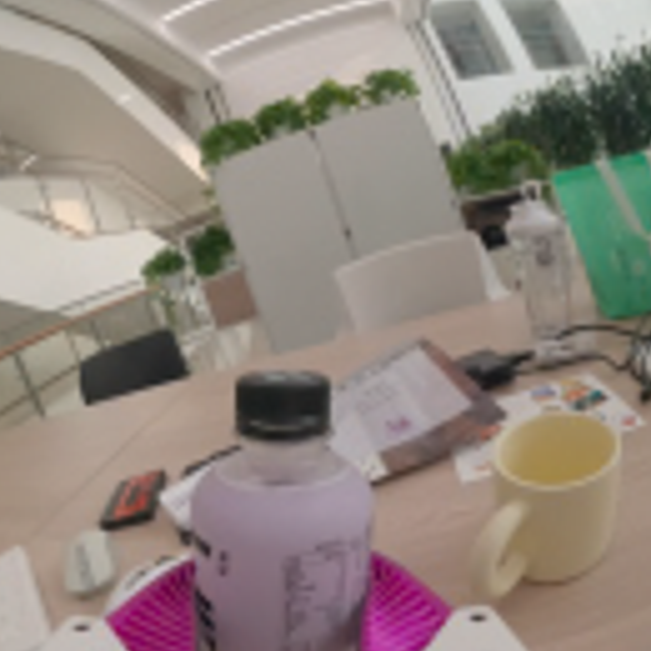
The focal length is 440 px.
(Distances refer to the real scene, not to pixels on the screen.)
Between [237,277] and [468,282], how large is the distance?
97.77 inches

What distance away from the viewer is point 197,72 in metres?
6.447

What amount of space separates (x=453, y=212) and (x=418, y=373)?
2.505 metres

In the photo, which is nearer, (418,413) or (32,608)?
(32,608)

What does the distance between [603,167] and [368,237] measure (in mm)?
2439

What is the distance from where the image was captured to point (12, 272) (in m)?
3.117

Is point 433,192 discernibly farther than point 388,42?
No

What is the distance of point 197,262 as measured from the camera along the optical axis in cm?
340.5

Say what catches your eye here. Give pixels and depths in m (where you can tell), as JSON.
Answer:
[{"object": "green container", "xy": [618, 227], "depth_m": 0.567}, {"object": "small bottle", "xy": [543, 267], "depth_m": 0.581}, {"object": "cream mug", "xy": [558, 493], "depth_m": 0.213}, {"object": "clear plastic water bottle", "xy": [282, 578]}]

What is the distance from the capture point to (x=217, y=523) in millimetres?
96

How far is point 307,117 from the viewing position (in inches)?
112.78

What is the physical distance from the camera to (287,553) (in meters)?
0.092

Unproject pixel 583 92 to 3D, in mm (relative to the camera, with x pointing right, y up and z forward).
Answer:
(2282, 2110, 2849)

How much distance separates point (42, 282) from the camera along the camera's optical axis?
11.368 feet

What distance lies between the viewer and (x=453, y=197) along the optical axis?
2791mm

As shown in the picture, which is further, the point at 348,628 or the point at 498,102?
the point at 498,102

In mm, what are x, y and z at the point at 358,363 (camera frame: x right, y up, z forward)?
(62, -70, 827)

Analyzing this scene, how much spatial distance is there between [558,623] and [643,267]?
1.959 ft
